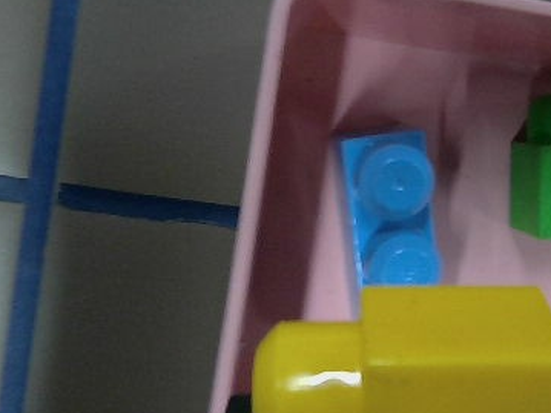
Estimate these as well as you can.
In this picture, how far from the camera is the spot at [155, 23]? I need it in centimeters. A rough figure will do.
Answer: The spot at [155, 23] sits about 28 cm away.
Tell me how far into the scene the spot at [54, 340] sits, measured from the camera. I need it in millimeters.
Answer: About 305 mm from the camera.
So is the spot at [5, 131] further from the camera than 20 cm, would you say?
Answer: Yes.
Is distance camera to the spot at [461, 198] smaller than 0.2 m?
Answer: No.
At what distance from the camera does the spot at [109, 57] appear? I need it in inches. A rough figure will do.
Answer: Maybe 11 in.
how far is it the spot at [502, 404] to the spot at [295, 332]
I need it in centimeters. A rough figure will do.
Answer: About 4 cm apart.
